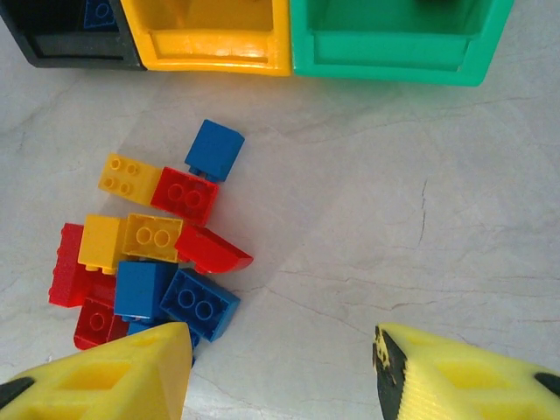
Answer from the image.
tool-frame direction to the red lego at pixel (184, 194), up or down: Down
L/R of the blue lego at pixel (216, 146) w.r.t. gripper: Left
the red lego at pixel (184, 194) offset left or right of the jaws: Left by 7.1 cm
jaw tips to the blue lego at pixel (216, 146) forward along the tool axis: 18.9 cm
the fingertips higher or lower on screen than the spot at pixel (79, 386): Higher
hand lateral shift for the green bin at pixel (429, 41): Right by 8.9 cm
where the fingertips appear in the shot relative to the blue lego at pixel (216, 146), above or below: Below
